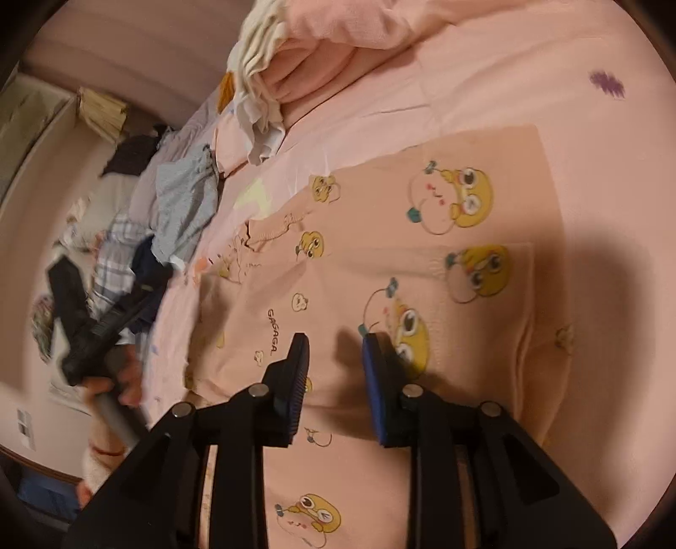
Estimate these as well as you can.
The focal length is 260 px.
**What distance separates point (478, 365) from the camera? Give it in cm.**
Roughly 8.4 cm.

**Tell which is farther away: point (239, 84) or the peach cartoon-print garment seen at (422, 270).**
Point (239, 84), it's more distant.

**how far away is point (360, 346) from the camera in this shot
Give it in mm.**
Maybe 130 mm.

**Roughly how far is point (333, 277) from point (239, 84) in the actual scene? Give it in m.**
0.258 m

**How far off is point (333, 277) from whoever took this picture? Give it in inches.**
Roughly 6.3 in.

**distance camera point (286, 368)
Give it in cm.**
9.5 cm from the camera.

